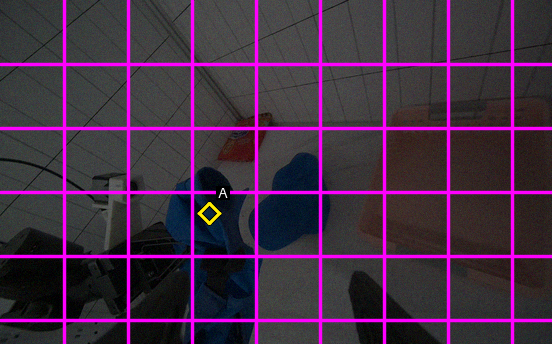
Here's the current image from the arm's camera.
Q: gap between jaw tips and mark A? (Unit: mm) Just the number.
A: 114
